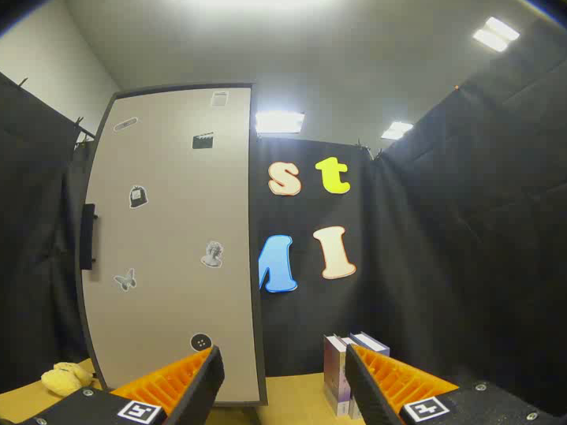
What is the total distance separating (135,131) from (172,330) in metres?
0.495

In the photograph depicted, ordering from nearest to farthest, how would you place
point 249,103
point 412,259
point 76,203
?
point 249,103, point 412,259, point 76,203

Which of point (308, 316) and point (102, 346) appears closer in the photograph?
point (102, 346)

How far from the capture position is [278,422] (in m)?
0.433

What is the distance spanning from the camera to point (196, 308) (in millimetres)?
419

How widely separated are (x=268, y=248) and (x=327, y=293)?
396 millimetres

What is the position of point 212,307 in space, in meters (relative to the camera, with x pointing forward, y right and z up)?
(0.424, -0.133, -0.199)

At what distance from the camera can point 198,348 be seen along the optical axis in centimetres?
39.9

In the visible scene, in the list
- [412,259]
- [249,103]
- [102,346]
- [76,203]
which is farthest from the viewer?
[76,203]

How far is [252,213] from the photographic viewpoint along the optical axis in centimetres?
47.8

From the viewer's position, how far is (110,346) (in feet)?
1.184

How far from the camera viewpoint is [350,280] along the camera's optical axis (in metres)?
1.135

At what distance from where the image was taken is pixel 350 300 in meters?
1.078

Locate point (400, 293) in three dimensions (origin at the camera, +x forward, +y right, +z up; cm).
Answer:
(80.6, 42.9, -32.7)

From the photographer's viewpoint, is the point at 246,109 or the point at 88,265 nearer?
the point at 88,265

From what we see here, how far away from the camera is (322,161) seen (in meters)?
1.491

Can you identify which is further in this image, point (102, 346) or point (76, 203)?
point (76, 203)

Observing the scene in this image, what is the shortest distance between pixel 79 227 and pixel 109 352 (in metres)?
0.305

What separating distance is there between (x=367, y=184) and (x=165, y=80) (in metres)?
2.690

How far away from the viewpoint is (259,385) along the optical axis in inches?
15.60

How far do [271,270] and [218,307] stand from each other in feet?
2.638

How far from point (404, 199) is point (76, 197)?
1736 millimetres

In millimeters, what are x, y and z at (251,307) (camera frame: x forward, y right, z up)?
(435, -59, -200)
